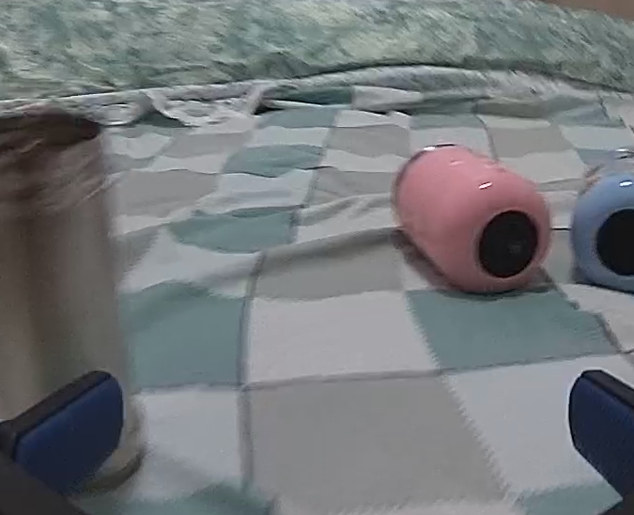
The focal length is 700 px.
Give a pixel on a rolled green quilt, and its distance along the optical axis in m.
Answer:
(258, 48), 1.096 m

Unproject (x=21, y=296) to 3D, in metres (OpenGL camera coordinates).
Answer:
(-0.106, -0.015, -0.235)

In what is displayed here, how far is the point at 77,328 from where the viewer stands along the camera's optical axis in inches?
9.85

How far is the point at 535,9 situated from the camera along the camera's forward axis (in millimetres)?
1230

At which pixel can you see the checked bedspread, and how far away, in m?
(352,424), 0.322 m

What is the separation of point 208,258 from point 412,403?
0.22 m

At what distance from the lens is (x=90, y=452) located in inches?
5.03

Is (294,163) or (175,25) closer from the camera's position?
(294,163)

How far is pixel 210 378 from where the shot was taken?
361 mm

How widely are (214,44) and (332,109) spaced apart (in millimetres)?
277

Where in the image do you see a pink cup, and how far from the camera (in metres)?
(470, 222), 0.438 metres

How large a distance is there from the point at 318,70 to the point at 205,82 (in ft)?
0.59

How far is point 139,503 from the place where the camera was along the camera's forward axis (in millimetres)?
270

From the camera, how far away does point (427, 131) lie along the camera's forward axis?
89.2 centimetres

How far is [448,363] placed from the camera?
0.37m

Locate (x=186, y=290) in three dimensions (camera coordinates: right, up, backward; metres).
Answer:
(-0.084, -0.022, -0.449)

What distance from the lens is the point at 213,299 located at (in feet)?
1.46

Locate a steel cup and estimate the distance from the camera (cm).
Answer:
(42, 273), 23.5 cm

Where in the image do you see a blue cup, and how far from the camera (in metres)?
(629,226), 0.428 metres

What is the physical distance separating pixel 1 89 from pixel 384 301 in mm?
932

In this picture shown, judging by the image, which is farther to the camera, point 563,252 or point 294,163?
point 294,163

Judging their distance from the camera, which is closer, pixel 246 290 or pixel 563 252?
pixel 246 290
